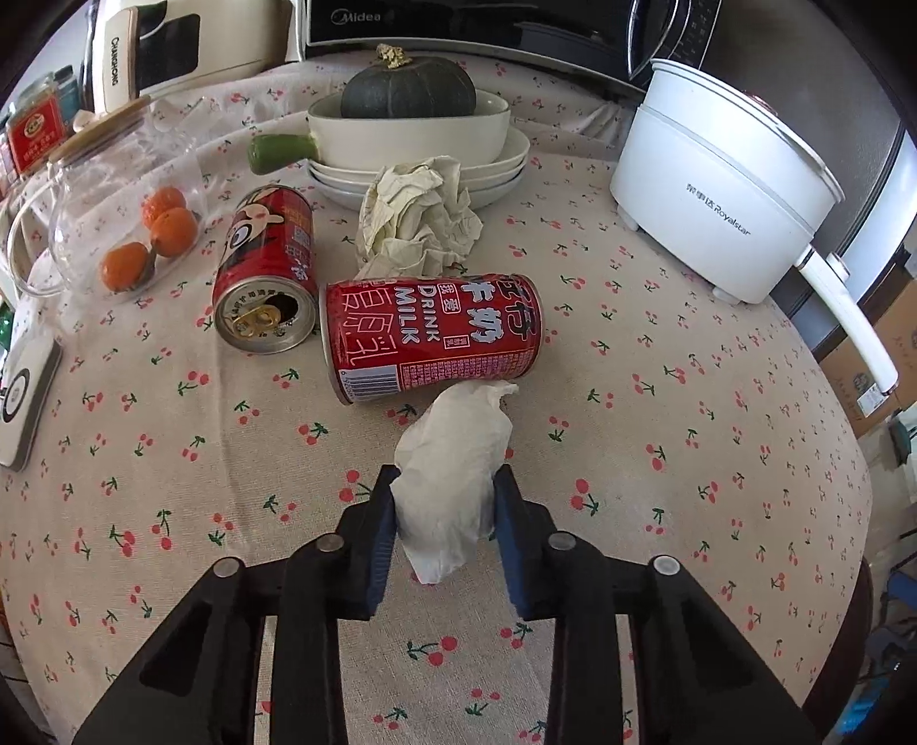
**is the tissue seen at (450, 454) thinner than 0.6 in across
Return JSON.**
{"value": false}

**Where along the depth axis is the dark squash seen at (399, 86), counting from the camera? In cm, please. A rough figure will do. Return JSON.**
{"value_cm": 16}

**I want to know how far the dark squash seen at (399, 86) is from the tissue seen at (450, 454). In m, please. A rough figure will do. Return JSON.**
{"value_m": 0.22}

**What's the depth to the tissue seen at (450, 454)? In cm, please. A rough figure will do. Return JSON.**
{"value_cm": 11}

